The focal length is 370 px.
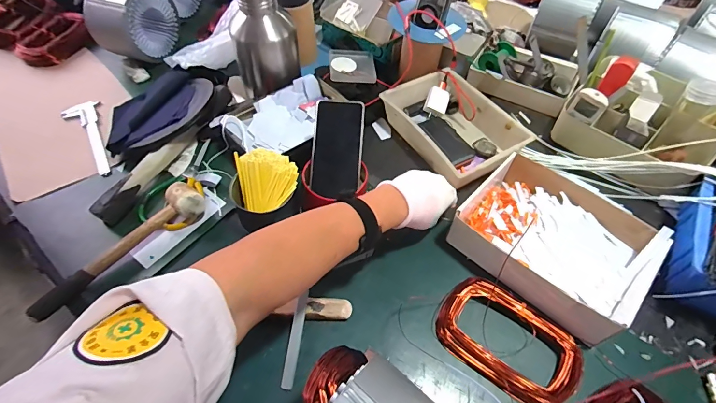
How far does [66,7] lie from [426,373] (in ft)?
3.975

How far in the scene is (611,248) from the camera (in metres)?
0.533

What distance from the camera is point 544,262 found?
0.522m

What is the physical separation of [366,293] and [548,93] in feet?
1.868

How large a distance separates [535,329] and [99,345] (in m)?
0.480

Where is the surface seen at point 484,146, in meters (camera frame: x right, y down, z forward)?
(0.233, -0.102, 0.675)

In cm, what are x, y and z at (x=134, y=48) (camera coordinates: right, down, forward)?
(-48.5, -33.3, 79.4)

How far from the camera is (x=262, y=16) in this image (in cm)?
65.2

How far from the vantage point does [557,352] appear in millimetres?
474

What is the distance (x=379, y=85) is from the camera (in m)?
0.781

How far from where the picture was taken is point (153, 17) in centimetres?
80.3

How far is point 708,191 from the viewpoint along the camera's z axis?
0.542m

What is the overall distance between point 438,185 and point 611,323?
0.887 ft

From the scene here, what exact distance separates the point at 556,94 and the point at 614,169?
20.7 cm

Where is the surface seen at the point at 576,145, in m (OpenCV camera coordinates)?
(0.407, -0.104, 0.682)

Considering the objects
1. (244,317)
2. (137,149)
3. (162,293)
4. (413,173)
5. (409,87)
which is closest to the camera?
(162,293)

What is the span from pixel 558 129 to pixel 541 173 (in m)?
0.170

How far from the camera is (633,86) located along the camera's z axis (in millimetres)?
661

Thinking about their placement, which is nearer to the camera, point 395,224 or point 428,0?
point 395,224

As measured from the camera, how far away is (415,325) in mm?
499

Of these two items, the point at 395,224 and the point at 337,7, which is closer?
the point at 395,224

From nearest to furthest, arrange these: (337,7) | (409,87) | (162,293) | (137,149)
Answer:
(162,293) < (137,149) < (409,87) < (337,7)

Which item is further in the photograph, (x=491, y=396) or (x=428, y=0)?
(x=428, y=0)
